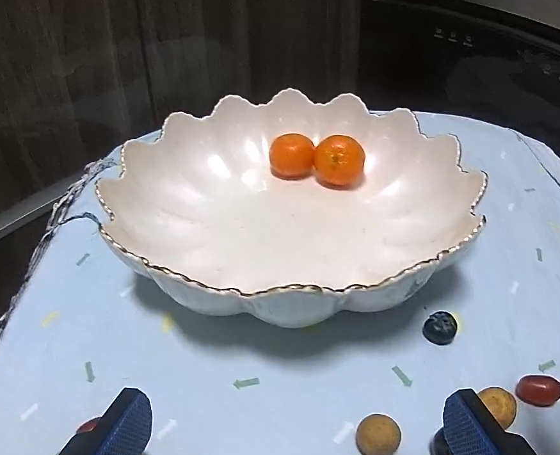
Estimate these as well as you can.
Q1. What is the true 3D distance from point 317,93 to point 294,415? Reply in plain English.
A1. The vector from point 317,93 to point 294,415 has a length of 0.68 m.

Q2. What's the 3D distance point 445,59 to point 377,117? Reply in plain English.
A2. Between point 445,59 and point 377,117, the distance is 0.32 m.

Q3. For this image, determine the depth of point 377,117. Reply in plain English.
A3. From where the picture was taken, point 377,117 is about 0.37 m away.

